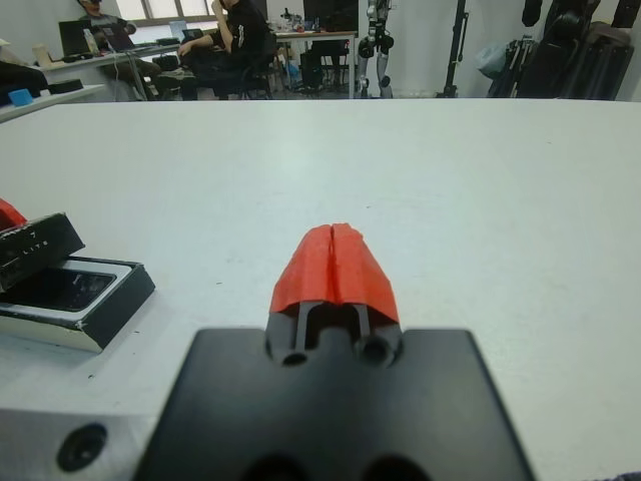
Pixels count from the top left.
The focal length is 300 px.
What depth would a depth sensor at the camera report for pixel column 36, row 26? Answer in a sentence. That's 198.4cm.
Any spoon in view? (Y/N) N.
Can you see the box? (Y/N) Y.
